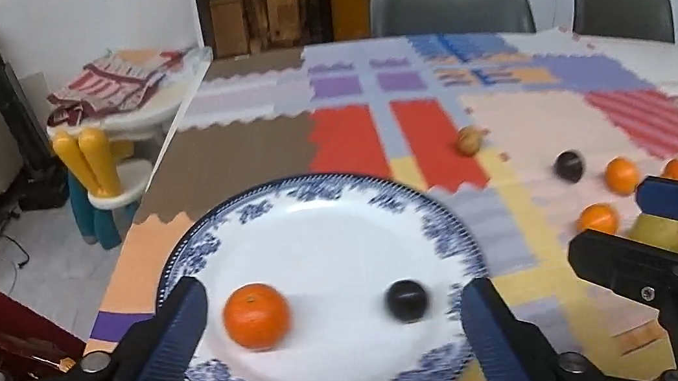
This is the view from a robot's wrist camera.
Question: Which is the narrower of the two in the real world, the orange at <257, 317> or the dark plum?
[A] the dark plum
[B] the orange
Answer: [A] the dark plum

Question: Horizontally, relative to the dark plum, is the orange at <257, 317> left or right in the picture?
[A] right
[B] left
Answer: [B] left

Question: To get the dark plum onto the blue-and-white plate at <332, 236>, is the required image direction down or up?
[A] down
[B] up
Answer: [B] up

